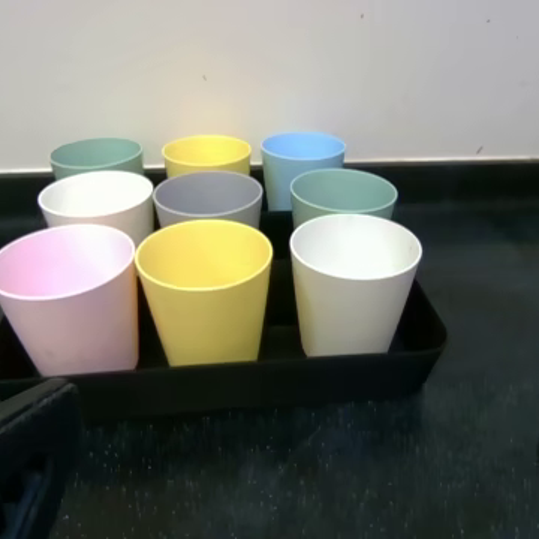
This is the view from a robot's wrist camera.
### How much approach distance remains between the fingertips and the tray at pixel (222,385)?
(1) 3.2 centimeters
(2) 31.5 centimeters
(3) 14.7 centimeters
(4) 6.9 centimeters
3

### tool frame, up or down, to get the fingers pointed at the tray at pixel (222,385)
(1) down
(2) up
1

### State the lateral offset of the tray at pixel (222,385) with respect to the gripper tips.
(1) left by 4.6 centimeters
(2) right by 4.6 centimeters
1

